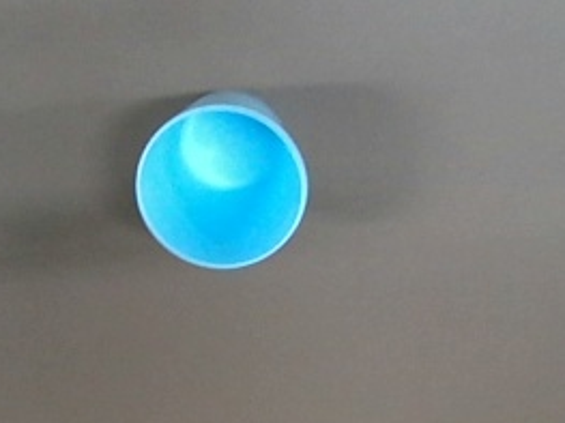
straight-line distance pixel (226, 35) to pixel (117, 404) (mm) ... 234
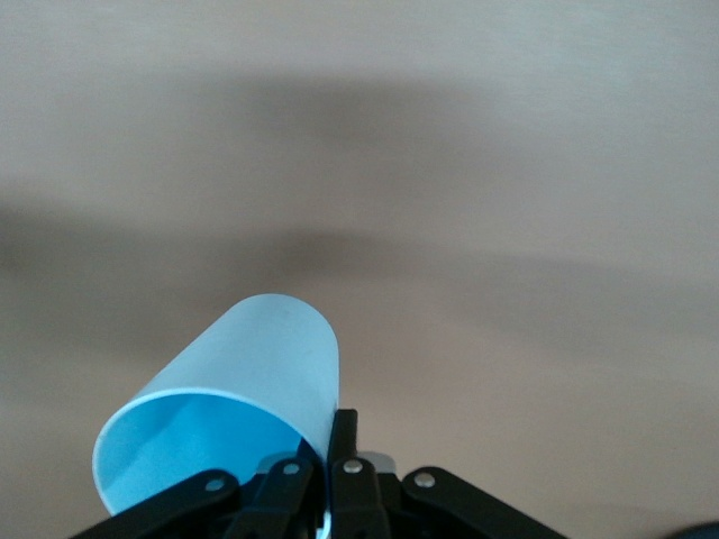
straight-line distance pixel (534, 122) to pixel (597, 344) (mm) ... 167
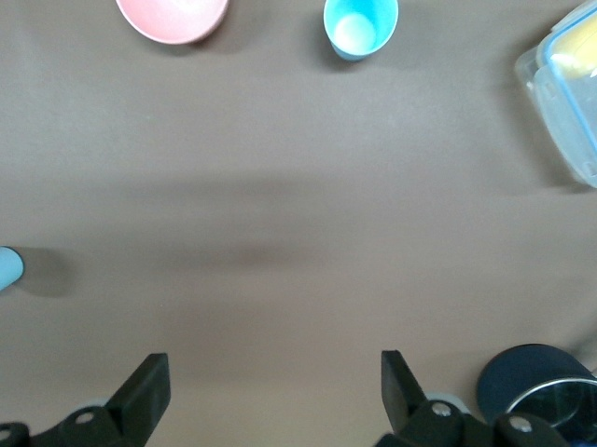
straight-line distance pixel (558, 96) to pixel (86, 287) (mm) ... 666
